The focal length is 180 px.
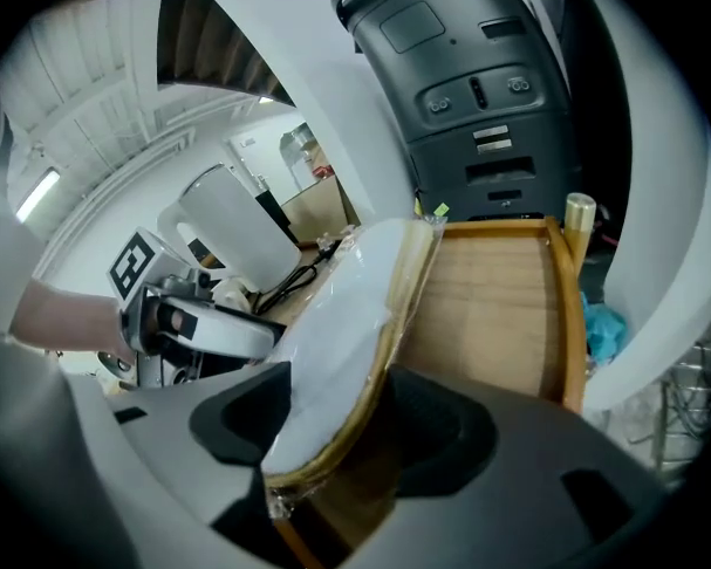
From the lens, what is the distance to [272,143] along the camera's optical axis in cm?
256.5

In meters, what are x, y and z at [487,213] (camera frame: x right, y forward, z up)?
(0.430, 0.483, 0.225)

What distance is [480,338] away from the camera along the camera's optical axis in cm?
10.2

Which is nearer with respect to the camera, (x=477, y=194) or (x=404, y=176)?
(x=477, y=194)

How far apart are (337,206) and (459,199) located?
17.37 inches

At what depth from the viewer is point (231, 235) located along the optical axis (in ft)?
0.895

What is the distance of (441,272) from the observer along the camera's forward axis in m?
0.157

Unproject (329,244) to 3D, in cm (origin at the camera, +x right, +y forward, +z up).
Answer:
(-4.4, 29.6, 6.9)

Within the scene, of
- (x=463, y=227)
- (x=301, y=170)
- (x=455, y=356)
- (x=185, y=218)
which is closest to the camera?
(x=455, y=356)

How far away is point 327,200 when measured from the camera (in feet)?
2.238

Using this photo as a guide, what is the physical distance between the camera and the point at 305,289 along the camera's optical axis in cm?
26.9

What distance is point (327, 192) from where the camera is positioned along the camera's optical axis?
2.170 ft

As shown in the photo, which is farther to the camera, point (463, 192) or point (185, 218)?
point (463, 192)

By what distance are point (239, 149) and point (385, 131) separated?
311.4 centimetres

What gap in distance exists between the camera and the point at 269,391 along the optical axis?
0.222 ft

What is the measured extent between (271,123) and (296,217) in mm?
3396

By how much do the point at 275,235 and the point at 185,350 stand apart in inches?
10.62

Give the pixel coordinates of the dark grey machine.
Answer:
[483,87]
